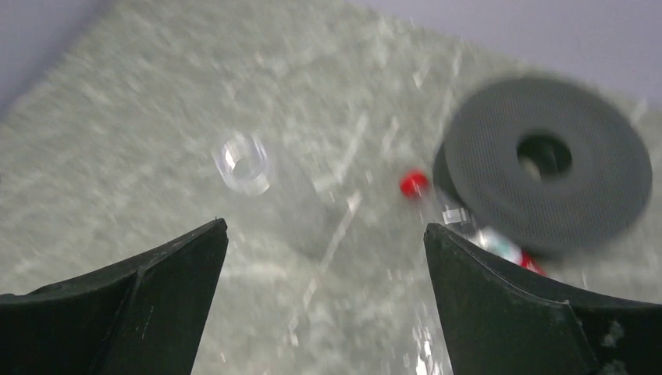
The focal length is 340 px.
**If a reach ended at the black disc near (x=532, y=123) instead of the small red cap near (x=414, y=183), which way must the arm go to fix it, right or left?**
left

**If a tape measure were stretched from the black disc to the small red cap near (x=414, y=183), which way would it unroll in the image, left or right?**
left

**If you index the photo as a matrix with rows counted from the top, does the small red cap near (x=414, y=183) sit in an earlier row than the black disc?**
no

